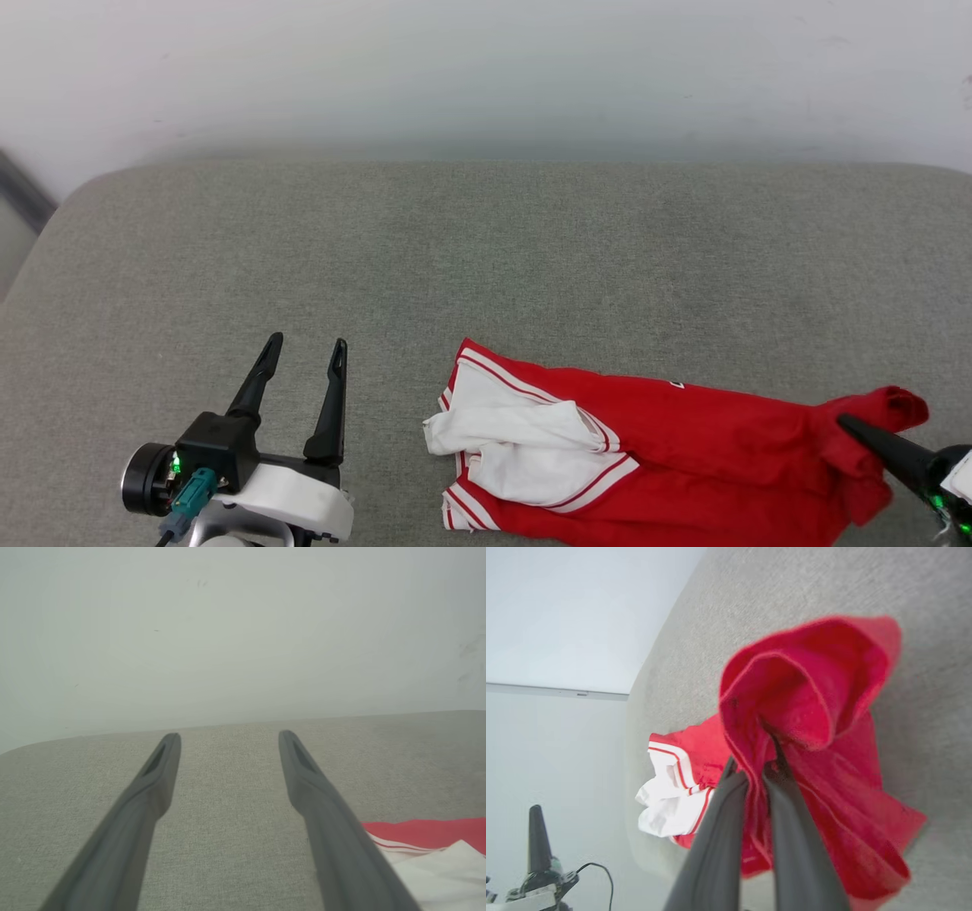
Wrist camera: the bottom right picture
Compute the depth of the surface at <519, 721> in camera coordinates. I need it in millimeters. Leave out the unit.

996

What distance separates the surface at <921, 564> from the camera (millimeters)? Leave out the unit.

124

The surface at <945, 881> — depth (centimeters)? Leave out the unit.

12.0

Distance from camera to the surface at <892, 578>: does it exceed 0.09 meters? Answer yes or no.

Yes

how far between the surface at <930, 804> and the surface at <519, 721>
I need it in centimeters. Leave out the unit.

126.3

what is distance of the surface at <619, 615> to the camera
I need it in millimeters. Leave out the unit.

694

